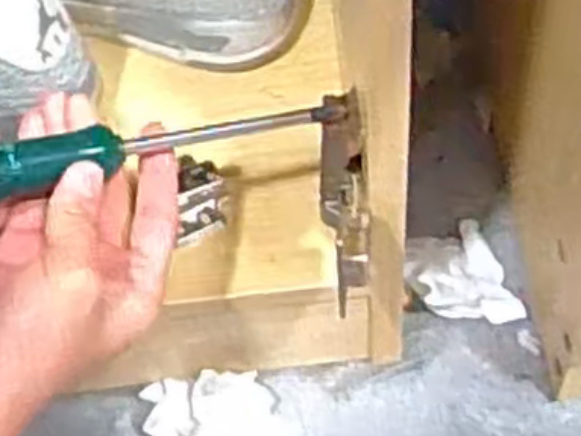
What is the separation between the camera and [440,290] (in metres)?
0.582

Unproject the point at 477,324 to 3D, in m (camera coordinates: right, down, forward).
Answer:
(0.109, 0.062, 0.607)

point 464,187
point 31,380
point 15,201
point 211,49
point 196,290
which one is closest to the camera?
point 31,380

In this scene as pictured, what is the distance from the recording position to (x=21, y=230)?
463 mm

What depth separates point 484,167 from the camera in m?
0.682

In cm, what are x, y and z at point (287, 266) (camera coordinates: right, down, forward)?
(-0.1, 2.4, 52.2)

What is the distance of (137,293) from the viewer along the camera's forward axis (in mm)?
438

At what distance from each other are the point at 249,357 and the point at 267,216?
0.088 metres

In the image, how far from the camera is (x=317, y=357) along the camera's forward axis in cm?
58.7

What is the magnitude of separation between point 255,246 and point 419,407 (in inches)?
5.50

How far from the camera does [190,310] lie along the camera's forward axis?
0.529m

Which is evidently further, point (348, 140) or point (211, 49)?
point (211, 49)

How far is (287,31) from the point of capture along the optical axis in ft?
1.911

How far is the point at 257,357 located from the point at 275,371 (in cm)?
2.1

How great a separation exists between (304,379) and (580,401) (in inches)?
6.16

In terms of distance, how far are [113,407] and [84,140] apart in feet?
0.668

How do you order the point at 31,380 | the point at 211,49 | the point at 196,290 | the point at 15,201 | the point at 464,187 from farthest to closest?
the point at 464,187 → the point at 211,49 → the point at 196,290 → the point at 15,201 → the point at 31,380

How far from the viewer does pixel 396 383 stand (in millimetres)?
594

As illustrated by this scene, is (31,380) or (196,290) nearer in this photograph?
(31,380)

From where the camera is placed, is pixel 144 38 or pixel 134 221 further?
pixel 144 38

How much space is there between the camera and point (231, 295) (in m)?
0.519

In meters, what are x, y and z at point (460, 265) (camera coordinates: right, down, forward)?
(0.099, 0.027, 0.601)

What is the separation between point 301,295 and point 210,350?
81 mm
